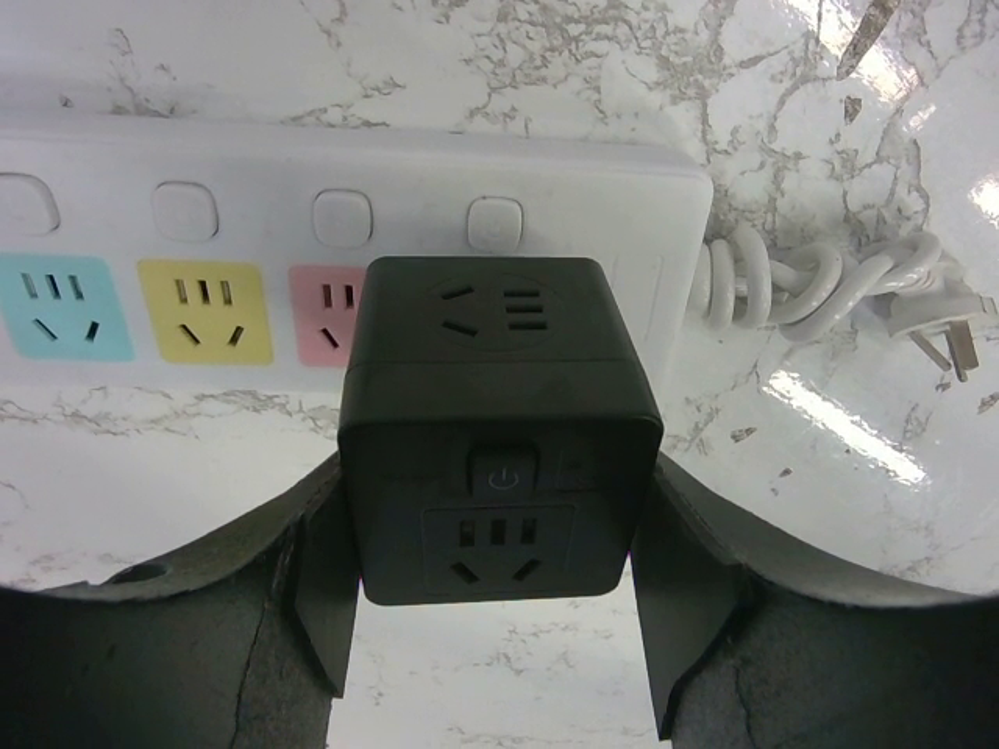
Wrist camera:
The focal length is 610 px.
The real-world width of the black cube adapter plug is close to 57mm.
From where the picture was taken, the white power strip is about 157mm away.
